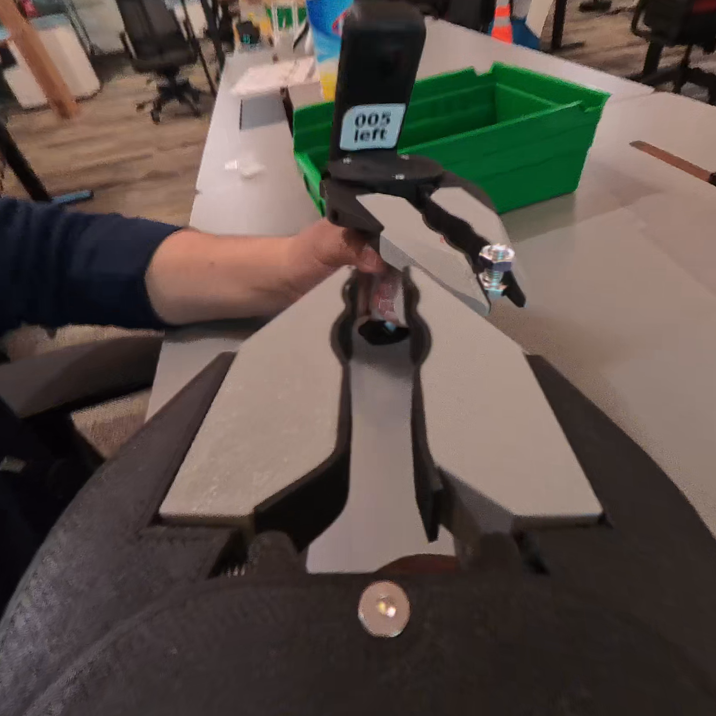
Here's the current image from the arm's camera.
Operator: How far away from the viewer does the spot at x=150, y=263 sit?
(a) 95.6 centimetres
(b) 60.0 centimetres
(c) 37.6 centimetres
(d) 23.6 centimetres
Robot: (c) 37.6 centimetres
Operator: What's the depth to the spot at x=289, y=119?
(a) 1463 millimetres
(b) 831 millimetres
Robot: (b) 831 millimetres
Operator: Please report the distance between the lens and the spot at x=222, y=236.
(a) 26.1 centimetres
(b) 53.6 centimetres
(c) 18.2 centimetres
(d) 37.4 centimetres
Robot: (d) 37.4 centimetres
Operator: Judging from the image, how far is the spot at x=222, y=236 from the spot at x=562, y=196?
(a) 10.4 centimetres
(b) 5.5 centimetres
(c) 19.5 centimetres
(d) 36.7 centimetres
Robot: (d) 36.7 centimetres
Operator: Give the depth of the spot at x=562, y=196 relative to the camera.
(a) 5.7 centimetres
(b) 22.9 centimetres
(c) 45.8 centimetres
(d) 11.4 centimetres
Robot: (c) 45.8 centimetres
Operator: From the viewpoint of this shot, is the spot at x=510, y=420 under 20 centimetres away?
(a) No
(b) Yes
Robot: (b) Yes
